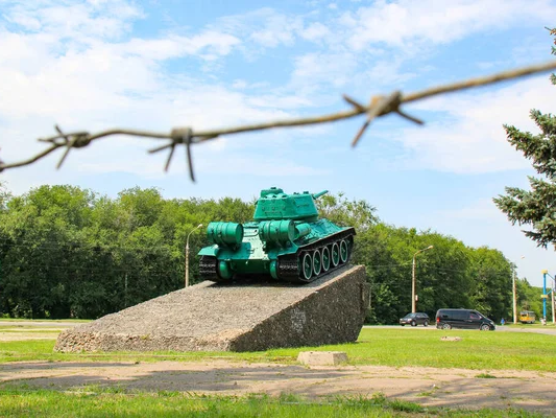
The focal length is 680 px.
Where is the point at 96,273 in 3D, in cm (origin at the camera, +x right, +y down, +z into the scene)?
(-1405, 497, 5246)

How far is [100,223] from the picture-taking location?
58699 mm

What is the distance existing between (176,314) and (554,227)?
31.6 feet

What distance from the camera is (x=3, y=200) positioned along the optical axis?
5681 centimetres

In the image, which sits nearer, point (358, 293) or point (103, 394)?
point (103, 394)

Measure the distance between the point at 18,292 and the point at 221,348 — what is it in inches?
1431

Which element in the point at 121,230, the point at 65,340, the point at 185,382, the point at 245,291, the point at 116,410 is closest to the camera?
the point at 116,410

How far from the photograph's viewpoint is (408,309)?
67633 millimetres

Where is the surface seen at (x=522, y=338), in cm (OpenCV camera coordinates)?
(956, 504, 2661)

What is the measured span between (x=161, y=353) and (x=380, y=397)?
27.2 feet

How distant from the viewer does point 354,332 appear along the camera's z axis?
2173 cm

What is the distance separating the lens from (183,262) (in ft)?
186

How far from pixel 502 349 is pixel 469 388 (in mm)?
9120

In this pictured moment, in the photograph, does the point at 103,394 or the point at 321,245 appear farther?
the point at 321,245

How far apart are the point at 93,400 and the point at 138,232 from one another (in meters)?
50.3

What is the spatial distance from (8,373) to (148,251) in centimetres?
4501

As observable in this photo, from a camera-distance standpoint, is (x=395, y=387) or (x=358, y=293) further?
(x=358, y=293)

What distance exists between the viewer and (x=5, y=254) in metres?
47.0

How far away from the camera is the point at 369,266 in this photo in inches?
2591

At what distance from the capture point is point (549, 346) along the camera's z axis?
19683 mm

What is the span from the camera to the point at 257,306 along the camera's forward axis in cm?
1808

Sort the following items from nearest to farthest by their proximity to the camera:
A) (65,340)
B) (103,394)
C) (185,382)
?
(103,394), (185,382), (65,340)

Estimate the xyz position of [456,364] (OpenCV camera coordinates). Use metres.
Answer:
(3.20, 2.78, 12.19)
